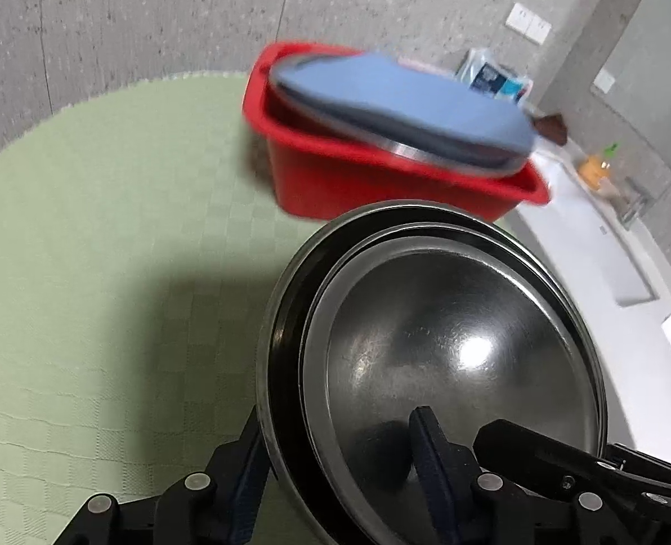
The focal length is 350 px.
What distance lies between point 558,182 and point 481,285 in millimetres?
795

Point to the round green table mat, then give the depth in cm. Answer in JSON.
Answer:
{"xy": [75, 281], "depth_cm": 19.9}

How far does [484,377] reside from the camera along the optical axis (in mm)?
142

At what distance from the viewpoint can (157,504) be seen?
0.056 m

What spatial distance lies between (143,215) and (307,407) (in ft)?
0.790

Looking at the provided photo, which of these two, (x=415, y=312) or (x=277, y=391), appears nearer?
(x=277, y=391)

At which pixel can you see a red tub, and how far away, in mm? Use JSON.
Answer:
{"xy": [385, 180], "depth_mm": 255}

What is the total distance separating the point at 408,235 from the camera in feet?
0.482

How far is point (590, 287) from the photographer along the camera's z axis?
0.478m

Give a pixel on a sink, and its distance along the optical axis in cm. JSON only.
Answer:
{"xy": [626, 270], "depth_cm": 64.7}

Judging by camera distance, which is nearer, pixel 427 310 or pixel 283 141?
pixel 427 310

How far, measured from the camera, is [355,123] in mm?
229

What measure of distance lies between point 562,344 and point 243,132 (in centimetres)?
37.6

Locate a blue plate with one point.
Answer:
[396,101]

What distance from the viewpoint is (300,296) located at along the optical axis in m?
0.114

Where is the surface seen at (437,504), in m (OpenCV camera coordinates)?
(0.026, 0.057, 0.070)

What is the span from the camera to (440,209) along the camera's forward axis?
0.497 ft

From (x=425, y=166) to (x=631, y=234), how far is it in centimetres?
92.5

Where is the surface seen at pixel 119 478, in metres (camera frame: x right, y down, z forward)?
(-0.114, 0.102, 0.131)

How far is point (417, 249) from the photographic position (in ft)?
0.479

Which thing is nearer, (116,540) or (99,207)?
(116,540)
